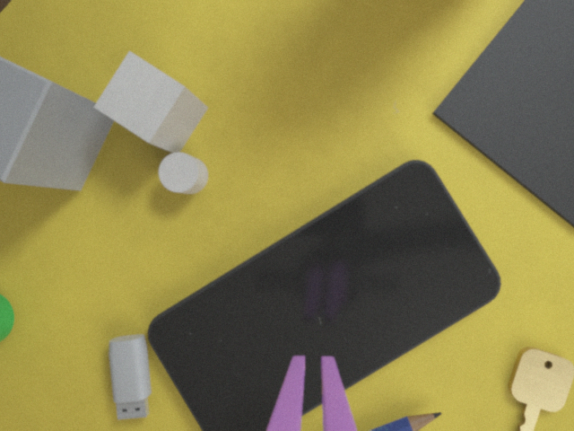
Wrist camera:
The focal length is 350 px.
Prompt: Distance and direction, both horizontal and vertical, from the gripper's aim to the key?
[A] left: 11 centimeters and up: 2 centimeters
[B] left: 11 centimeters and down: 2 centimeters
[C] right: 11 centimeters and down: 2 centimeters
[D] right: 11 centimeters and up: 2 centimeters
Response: C

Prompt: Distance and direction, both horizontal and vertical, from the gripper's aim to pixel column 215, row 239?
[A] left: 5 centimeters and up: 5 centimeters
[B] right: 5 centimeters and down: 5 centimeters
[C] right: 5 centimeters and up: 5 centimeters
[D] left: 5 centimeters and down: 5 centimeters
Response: A

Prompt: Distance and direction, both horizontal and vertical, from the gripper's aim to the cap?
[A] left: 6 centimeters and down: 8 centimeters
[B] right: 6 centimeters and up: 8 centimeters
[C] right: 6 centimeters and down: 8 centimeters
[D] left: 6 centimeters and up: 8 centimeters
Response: D

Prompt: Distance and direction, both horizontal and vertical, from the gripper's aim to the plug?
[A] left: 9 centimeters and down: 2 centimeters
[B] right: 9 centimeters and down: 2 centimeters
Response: A

